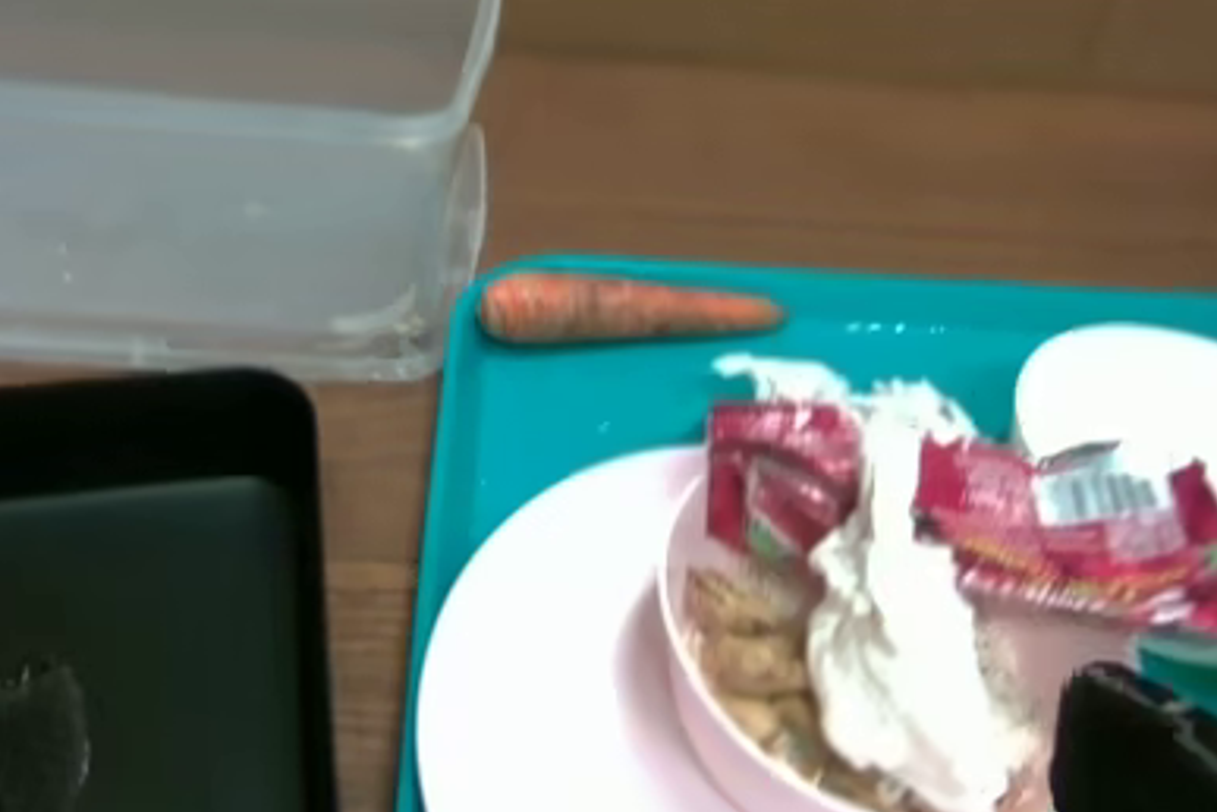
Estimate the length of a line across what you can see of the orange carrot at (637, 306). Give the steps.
Physical span ≈ 12.1 cm
Opposite edges: (479, 306), (778, 306)
Span in pixels = 778 - 479 = 299 px
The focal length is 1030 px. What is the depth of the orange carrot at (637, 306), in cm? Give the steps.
Depth = focal length × physical span / span in pixels = 1030 × 12.1 / 299 = 41.7 cm
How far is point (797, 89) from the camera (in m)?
0.593
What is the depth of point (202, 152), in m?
0.325
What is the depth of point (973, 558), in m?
0.257
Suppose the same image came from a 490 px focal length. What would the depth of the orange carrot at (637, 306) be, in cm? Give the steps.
Depth = focal length × physical span / span in pixels = 490 × 12.1 / 299 = 19.8 cm
